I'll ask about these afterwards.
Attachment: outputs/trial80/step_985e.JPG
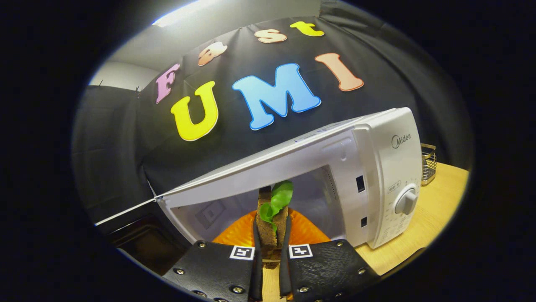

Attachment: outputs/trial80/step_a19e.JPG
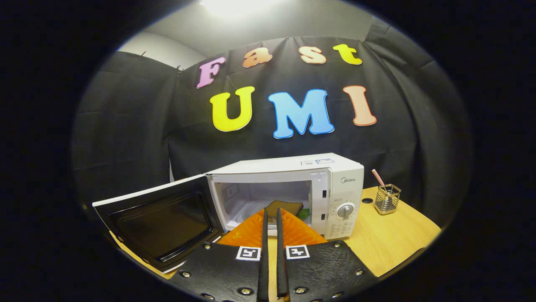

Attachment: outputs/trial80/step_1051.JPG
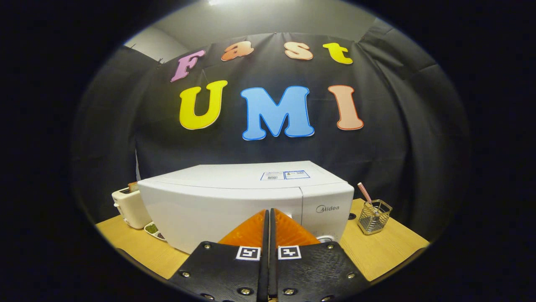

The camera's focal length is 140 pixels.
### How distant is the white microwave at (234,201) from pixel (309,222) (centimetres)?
~9.9 cm

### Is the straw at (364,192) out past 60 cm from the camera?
No

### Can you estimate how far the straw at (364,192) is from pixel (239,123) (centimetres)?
~59.2 cm

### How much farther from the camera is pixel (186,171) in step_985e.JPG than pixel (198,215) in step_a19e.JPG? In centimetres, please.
32.4 cm

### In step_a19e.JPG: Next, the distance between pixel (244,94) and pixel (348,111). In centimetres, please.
~61.1 cm

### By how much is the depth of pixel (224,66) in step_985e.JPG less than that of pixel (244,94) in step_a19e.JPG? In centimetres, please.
19.6 cm

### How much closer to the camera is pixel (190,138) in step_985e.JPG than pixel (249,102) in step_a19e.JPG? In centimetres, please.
13.9 cm

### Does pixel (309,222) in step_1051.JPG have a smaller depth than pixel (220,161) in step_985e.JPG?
Yes

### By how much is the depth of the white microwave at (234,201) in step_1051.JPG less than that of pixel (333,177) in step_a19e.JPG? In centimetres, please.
9.5 cm

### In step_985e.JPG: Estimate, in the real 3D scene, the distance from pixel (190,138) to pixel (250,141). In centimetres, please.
~32.5 cm

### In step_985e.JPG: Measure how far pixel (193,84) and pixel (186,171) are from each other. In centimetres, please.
~55.5 cm

